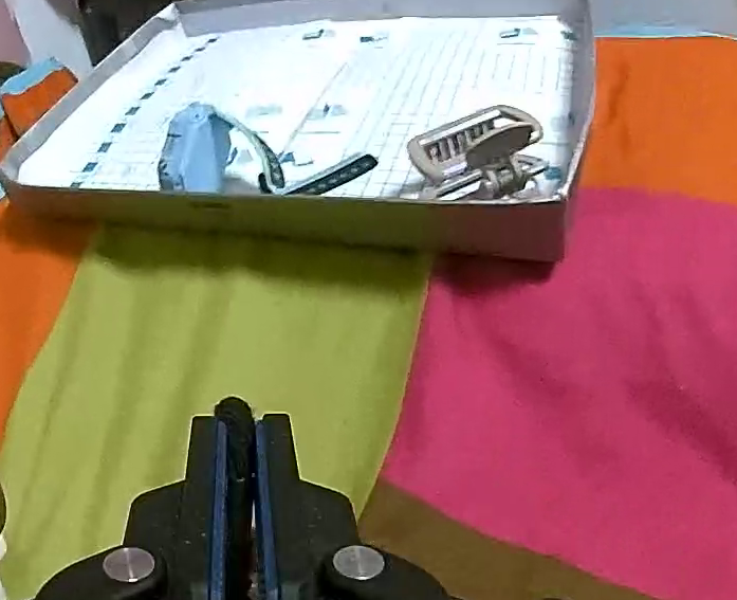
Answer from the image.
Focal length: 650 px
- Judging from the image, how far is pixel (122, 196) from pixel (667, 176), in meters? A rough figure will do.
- 0.27 m
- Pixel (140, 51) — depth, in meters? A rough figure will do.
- 0.48 m
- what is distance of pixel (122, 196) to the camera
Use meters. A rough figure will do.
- 0.31 m
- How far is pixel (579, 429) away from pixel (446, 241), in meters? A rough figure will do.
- 0.09 m
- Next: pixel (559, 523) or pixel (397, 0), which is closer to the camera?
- pixel (559, 523)
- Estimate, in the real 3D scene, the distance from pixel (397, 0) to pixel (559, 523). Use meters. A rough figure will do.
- 0.37 m
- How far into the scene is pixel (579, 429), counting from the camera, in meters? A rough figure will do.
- 0.24 m
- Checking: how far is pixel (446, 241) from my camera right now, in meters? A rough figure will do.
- 0.27 m
